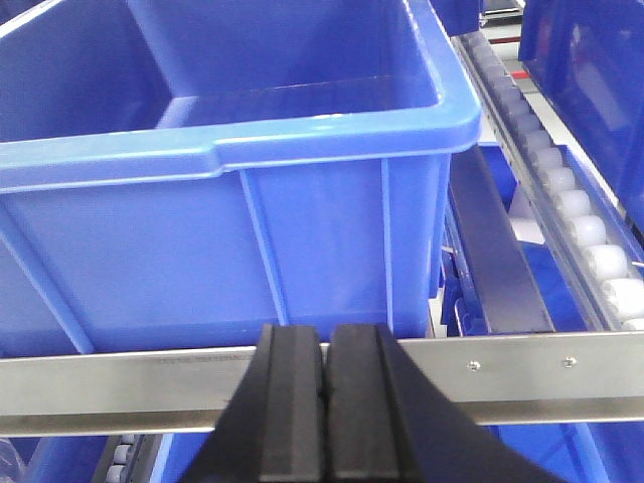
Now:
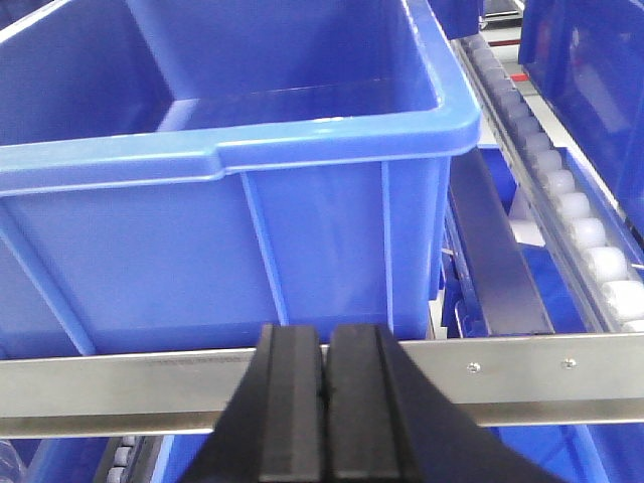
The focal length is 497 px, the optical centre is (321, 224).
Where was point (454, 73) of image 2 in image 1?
[454, 70]
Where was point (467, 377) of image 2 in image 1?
[467, 376]
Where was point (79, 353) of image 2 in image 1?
[78, 352]
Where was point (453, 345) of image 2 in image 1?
[453, 344]
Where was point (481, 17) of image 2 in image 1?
[481, 14]
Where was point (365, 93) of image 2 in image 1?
[365, 90]
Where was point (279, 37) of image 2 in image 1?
[278, 34]
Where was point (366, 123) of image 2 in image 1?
[366, 120]
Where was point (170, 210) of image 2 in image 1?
[169, 208]
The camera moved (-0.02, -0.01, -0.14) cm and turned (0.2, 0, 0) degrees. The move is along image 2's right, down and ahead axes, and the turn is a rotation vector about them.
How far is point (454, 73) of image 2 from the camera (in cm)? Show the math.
In image 1: (454, 70)
Lens distortion: small
With the camera's turn undone = (454, 70) rotated by (-0.2, 0, 0) degrees = (454, 72)
Parallax in y = 72 - 73 = -1 px, too small to triangulate
Depth ≈ 24.6 cm
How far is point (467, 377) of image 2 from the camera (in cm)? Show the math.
In image 1: (467, 376)
Lens distortion: small
With the camera's turn undone = (467, 376) rotated by (-0.2, 0, 0) degrees = (467, 378)
Parallax in y = 378 - 377 = 1 px, too small to triangulate
Depth ≈ 31.8 cm
